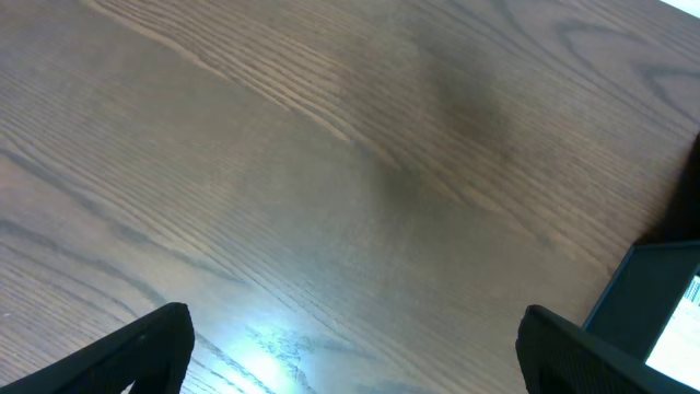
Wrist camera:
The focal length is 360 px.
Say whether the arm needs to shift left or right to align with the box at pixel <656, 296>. right
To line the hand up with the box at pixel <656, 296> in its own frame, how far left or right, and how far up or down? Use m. 0.267 to the right, 0.140 down
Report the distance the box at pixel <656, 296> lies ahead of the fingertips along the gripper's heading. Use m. 0.168
